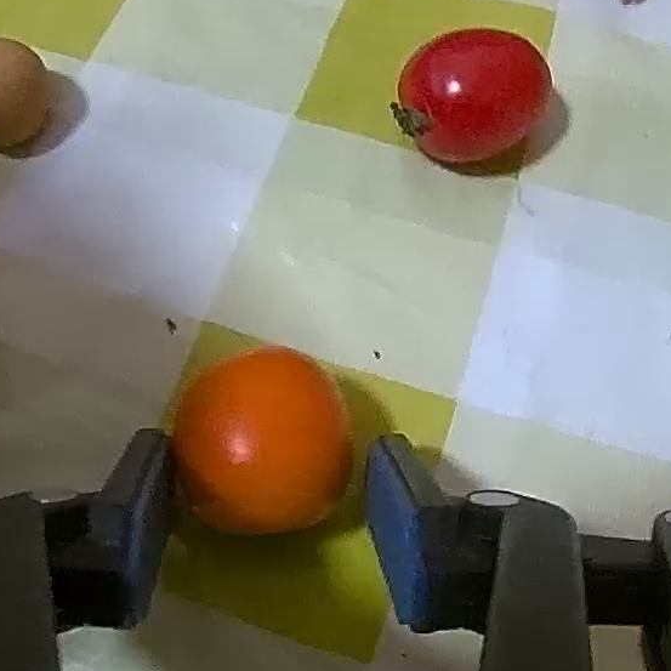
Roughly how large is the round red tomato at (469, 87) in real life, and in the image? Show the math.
Real size ≈ 2.9 cm
Edge pixels: (440, 36), (505, 150)
Size in the image = sqrt((505 - 440)^2 + (150 - 36)^2) = 131 px
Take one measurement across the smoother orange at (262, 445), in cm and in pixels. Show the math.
Real size ≈ 2.9 cm
Edge pixels: (244, 353), (280, 532)
Size in the image = sqrt((280 - 244)^2 + (532 - 353)^2) = 183 px
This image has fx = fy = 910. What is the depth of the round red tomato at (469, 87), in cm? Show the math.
Distance = focal length * real size / size in the image = 910 * 2.9 / 131 = 20.1 cm
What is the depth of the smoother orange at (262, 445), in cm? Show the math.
Distance = focal length * real size / size in the image = 910 * 2.9 / 183 = 14.4 cm
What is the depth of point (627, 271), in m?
0.193
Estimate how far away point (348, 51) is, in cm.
22.7
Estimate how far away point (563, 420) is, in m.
0.177
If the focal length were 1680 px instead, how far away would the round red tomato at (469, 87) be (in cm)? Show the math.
Distance = focal length * real size / size in the image = 1680 * 2.9 / 131 = 37.2 cm
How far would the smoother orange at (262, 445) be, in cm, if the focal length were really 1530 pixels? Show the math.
Distance = focal length * real size / size in the image = 1530 * 2.9 / 183 = 24.2 cm
